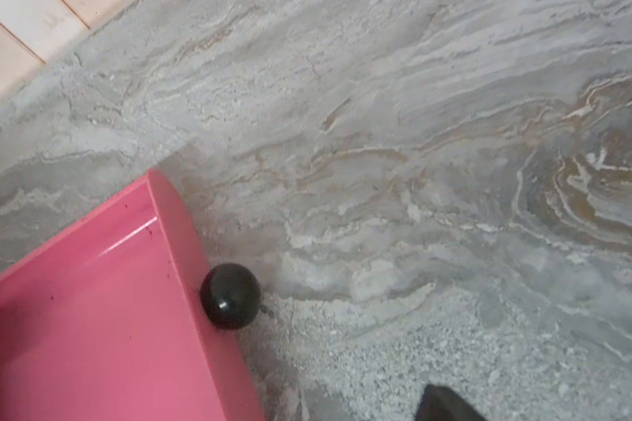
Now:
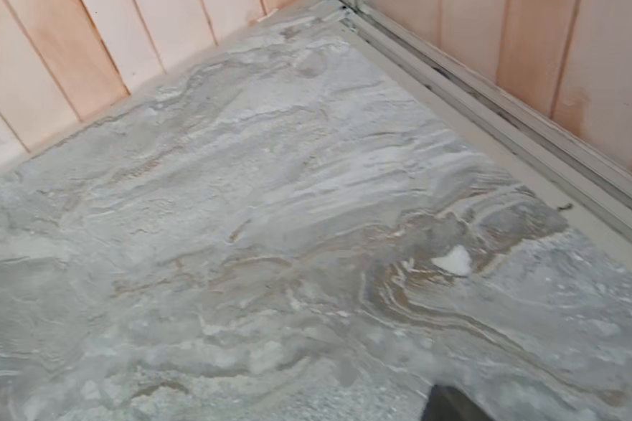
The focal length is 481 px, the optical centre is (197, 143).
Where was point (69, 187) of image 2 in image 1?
[132, 67]
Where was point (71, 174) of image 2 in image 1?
[133, 52]
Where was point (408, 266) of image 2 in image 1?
[596, 161]
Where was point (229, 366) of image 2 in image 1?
[324, 288]
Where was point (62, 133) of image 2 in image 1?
[122, 3]
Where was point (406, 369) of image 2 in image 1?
[587, 311]
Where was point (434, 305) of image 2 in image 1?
out of view
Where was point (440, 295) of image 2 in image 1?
out of view
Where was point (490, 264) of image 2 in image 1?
out of view
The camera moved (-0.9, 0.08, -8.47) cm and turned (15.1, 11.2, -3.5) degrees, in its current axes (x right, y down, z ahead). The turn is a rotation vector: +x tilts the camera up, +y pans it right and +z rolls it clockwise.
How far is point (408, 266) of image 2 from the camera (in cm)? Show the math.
In image 1: (596, 161)
Lens distortion: small, but non-square pixels can throw off triangulation
Depth ≈ 31.8 cm
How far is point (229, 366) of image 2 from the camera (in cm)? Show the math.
In image 1: (324, 288)
Lens distortion: small, but non-square pixels can throw off triangulation
Depth ≈ 31.8 cm
